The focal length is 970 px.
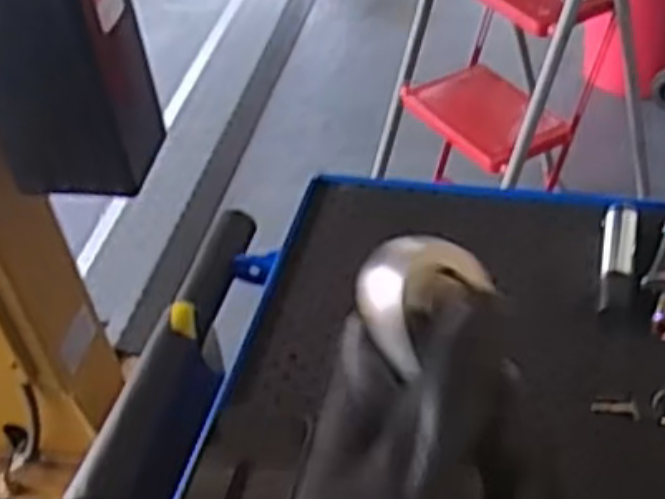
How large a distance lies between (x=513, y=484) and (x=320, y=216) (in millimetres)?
642

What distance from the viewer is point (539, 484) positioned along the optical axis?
28.9 cm

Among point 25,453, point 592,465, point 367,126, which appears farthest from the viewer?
point 367,126

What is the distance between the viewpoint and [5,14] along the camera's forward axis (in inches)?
54.54

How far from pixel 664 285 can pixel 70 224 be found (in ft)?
6.342

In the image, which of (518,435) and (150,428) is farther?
(150,428)

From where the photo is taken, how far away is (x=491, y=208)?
0.872 meters

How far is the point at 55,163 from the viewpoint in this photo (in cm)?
148.0

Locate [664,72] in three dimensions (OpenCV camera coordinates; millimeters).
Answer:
(948, -510, 2709)

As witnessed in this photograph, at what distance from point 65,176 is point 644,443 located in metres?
1.052

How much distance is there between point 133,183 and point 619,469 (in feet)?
3.302

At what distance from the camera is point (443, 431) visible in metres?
0.253

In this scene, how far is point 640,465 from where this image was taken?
0.640m

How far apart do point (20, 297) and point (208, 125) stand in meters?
1.283

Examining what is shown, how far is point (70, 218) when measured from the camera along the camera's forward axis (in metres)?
2.462

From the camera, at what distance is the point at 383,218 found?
0.901 meters

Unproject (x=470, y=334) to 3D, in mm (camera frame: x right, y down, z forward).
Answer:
(38, 23, 266)

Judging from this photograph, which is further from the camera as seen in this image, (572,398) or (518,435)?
(572,398)

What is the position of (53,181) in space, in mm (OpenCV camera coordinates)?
(-393, -94, 1501)

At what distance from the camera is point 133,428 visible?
0.786 m

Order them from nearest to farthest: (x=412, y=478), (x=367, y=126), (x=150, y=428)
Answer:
(x=412, y=478) < (x=150, y=428) < (x=367, y=126)

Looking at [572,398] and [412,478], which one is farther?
[572,398]

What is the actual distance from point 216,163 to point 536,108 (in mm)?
1264
